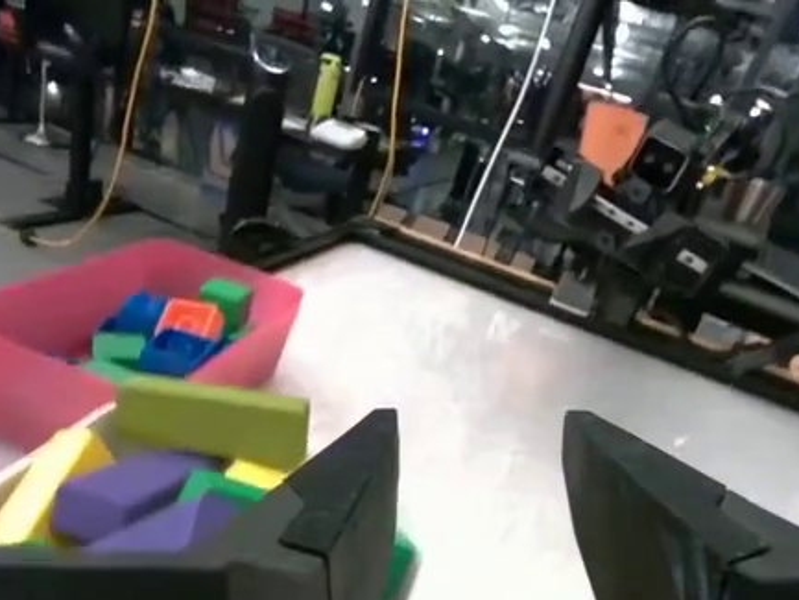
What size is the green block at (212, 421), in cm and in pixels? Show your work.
Physical size: about 7.7 cm
Edge pixels: (116, 405), (307, 437)
Apparent size = sqrt((307 - 116)^2 + (437 - 405)^2) = 194 px
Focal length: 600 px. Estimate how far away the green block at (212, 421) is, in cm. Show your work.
Depth = focal length * physical size / apparent size = 600 * 7.7 / 194 = 23.8 cm
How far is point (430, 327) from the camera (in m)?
0.574
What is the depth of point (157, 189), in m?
3.143
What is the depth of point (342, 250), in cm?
73.1
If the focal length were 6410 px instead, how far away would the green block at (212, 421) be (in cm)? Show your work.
Depth = focal length * physical size / apparent size = 6410 * 7.7 / 194 = 254.4 cm
